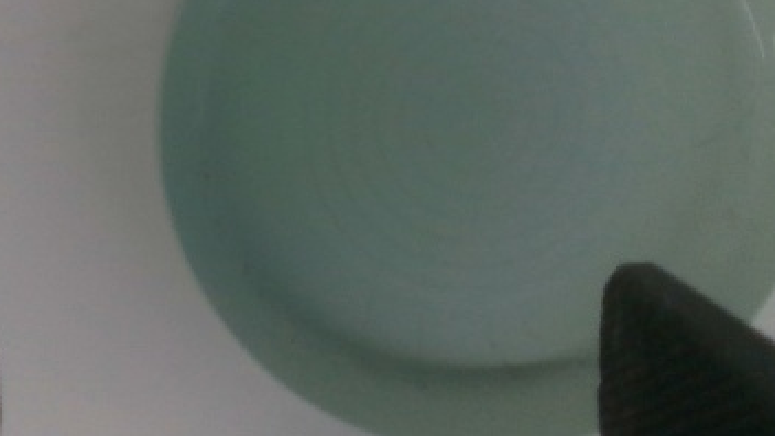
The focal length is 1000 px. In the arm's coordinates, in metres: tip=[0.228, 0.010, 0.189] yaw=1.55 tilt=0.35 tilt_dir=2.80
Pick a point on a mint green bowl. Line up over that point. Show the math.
Mint green bowl: at (494, 86)
Going straight down, the gripper lands at: (222, 194)
Error right in the picture ≈ 0.079 m
Error up in the picture ≈ 0.029 m
Picture right, in the arm's axes = (cos(yaw), sin(yaw)) = (cos(1.55), sin(1.55)) = (0.021, 1.000)
Picture up, in the arm's axes = (-sin(yaw), cos(yaw)) = (-1.000, 0.021)
Move = error right × picture right + error up × picture up = 0.079 × (0.021, 1.000) + 0.029 × (-1.000, 0.021) = (-0.027, 0.080) m
Goal = tip + move = (0.228, 0.010) + (-0.027, 0.080) = (0.201, 0.090) m
Distance to move = √((-0.027)² + 0.080²) = 0.084 m
Lined up before the move (within 0.02 m)? 0.084 ≥ 0.02, so no
